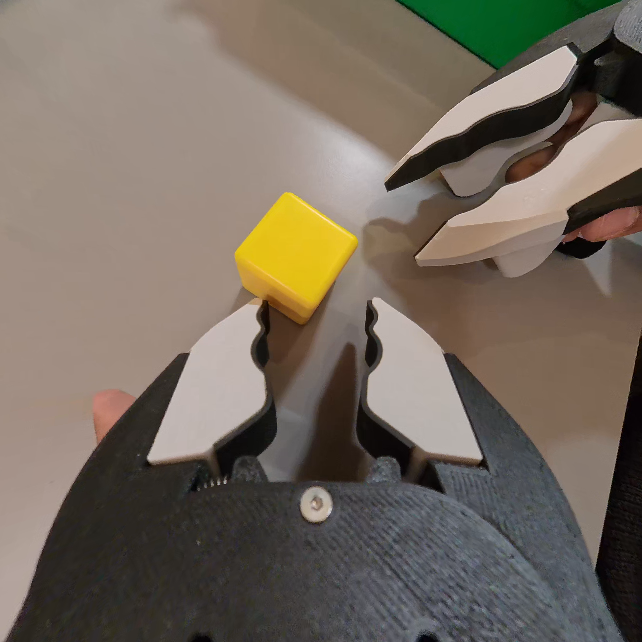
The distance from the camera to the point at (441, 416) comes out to 7.1 centimetres.
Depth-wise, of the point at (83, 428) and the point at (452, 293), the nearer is the point at (83, 428).
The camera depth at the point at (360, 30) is 20.6 centimetres.
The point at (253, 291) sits 14.3 centimetres from the camera.
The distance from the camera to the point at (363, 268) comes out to 16.8 centimetres.
